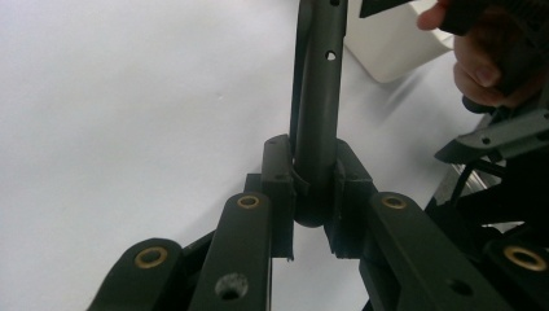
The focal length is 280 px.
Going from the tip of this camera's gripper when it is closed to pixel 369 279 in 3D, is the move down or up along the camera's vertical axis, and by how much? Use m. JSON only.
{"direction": "down", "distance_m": 0.030}

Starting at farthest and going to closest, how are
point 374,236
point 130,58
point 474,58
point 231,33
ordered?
1. point 231,33
2. point 130,58
3. point 474,58
4. point 374,236

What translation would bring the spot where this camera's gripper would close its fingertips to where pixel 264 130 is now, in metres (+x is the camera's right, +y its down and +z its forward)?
(-0.020, -0.027, 0.165)

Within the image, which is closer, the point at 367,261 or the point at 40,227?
the point at 367,261

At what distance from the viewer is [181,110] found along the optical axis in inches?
9.85

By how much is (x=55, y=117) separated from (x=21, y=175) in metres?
0.048

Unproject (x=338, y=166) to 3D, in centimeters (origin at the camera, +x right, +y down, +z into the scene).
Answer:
(2.1, 0.3, 9.1)

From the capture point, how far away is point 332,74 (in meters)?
0.093

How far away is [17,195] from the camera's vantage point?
0.195 meters

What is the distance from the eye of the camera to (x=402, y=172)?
0.331 m

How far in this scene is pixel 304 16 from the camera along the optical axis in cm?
9.4

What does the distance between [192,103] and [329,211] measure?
0.655 ft

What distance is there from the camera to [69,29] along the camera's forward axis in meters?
0.230

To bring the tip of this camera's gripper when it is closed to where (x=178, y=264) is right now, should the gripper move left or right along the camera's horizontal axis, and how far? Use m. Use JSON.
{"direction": "left", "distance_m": 0.030}

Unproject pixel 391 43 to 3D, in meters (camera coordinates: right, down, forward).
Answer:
(0.121, -0.116, 0.289)

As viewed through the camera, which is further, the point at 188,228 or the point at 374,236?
the point at 188,228

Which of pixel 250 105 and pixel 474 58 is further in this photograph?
pixel 250 105

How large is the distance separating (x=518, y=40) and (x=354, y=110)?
0.527 ft

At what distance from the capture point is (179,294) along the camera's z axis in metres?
0.056

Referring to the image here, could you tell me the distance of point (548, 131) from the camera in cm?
11.9

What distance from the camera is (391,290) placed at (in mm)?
66

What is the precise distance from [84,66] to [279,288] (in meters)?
0.250

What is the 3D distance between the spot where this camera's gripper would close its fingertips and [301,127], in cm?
2.0

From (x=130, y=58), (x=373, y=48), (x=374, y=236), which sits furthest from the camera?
(x=373, y=48)

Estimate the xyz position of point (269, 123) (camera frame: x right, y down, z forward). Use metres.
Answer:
(-0.005, -0.032, 0.280)

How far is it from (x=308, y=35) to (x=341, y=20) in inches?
0.47
